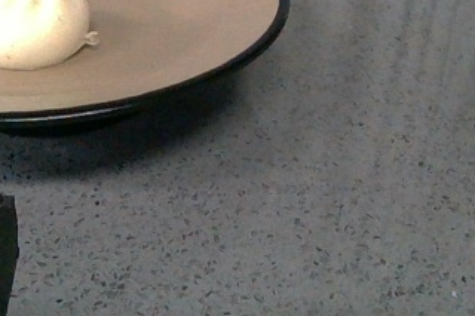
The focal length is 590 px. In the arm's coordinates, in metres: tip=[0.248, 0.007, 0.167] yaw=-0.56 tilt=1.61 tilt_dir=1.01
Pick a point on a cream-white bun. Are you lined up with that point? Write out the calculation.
Cream-white bun: pixel (25, 17)
Where the gripper would land if lowered vertically: below the image
Gap right in the image: about -0.080 m
Gap up in the image: about 0.154 m
Image right, in the arm's axes = (cos(yaw), sin(yaw)) = (cos(-0.56), sin(-0.56)) = (0.847, -0.531)
Image up, in the arm's axes = (-sin(yaw), cos(yaw)) = (0.531, 0.847)
Move = gap right * image right + gap up * image up = -0.080 * (0.847, -0.531) + 0.154 * (0.531, 0.847) = (0.014, 0.173) m
Goal = tip + move = (0.248, 0.007) + (0.014, 0.173) = (0.262, 0.180) m
Length of the move = sqrt(0.014^2 + 0.173^2) = 0.174 m
Lined up (within 0.02 m)? 0.174 >= 0.02, so no
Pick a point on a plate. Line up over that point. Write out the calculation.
Plate: pixel (187, 5)
Where the gripper would land if lowered vertically: below the image
Gap right in the image: about -0.013 m
Gap up in the image: about 0.217 m
Image right, in the arm's axes = (cos(yaw), sin(yaw)) = (cos(-0.56), sin(-0.56)) = (0.847, -0.531)
Image up, in the arm's axes = (-sin(yaw), cos(yaw)) = (0.531, 0.847)
Move = gap right * image right + gap up * image up = -0.013 * (0.847, -0.531) + 0.217 * (0.531, 0.847) = (0.104, 0.191) m
Goal = tip + move = (0.248, 0.007) + (0.104, 0.191) = (0.352, 0.198) m
Length of the move = sqrt(0.104^2 + 0.191^2) = 0.217 m
Lined up already (within 0.02 m)? 0.217 >= 0.02, so no
